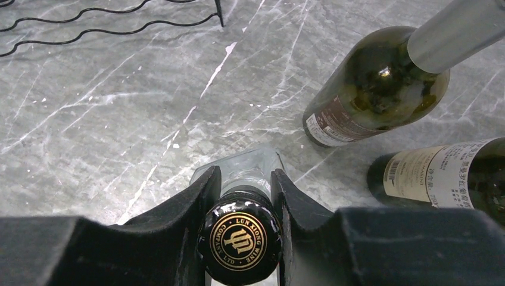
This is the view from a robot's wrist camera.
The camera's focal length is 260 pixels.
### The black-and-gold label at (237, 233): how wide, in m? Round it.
0.02 metres.

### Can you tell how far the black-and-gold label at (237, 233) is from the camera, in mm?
106 millimetres.

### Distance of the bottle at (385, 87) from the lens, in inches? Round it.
7 inches.

